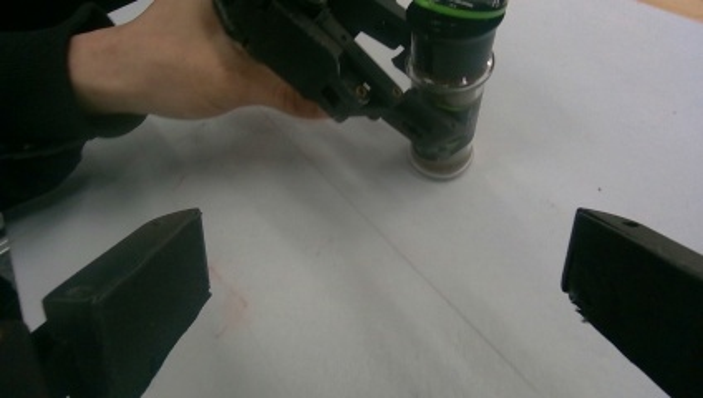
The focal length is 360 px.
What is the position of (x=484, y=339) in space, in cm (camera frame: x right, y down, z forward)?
(6.7, 7.0, 17.9)

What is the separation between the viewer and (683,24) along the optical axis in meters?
0.276

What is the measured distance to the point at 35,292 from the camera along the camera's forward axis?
226 millimetres

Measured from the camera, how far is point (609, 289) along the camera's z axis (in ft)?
0.258

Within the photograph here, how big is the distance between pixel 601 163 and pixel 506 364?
0.140 m

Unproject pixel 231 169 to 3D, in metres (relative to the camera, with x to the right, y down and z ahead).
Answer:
(-0.086, -0.020, 0.258)

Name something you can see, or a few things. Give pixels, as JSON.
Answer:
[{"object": "small glass jar", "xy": [443, 100]}]

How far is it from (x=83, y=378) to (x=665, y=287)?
0.333ft

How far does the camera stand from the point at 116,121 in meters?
0.201

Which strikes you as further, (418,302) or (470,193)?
(470,193)

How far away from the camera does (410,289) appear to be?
0.645 ft

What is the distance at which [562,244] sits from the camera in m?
0.199

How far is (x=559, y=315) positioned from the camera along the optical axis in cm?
18.0

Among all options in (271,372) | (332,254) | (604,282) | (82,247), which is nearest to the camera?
(604,282)

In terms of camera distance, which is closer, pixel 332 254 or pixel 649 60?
pixel 332 254

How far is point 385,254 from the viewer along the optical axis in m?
0.209

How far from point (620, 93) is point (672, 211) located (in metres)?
0.094

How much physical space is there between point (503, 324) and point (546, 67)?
0.200m
